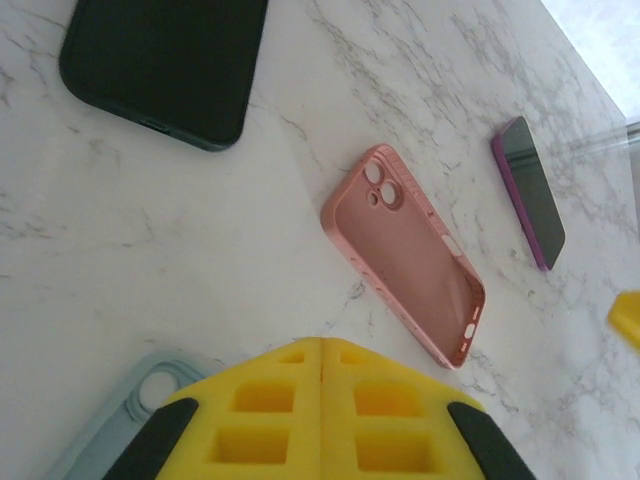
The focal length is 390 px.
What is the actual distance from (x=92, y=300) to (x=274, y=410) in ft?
0.331

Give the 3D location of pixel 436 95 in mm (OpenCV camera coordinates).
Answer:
(94, -114, 310)

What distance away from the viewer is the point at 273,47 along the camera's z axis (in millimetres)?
212

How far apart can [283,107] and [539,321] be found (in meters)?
0.316

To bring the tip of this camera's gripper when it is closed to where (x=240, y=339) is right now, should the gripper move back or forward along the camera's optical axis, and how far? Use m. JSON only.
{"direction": "forward", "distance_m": 0.080}

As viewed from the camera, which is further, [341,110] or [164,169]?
[341,110]

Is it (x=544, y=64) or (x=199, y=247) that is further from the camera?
(x=544, y=64)

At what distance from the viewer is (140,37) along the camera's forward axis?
6.16 inches

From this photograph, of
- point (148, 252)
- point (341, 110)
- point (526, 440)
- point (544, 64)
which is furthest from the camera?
point (544, 64)

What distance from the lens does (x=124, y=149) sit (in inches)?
6.13

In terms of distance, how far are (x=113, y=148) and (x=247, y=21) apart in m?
0.093

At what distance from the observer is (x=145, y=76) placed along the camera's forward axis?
156 mm

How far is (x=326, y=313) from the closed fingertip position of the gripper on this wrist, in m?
0.114

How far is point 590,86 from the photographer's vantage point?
0.598 meters

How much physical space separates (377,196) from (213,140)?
111 mm

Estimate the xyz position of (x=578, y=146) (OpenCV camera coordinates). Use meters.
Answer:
(0.347, -0.123, 0.518)

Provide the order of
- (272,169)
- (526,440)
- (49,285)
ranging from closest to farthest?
(49,285) → (272,169) → (526,440)

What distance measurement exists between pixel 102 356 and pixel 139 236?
0.046m

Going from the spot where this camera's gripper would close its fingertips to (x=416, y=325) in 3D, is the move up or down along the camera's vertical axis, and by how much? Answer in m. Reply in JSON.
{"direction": "down", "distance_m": 0.024}

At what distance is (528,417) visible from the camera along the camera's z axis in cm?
32.9

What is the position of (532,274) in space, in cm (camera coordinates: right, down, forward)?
(20.5, 3.5, 37.3)

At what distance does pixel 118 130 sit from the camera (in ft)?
0.509

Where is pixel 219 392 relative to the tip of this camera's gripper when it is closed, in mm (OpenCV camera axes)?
(-18, -3, -29)

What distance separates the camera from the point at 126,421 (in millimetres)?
139

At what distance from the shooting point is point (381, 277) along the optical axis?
23.7cm

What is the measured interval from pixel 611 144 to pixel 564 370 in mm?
433

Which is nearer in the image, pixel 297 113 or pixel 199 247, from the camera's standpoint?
pixel 199 247
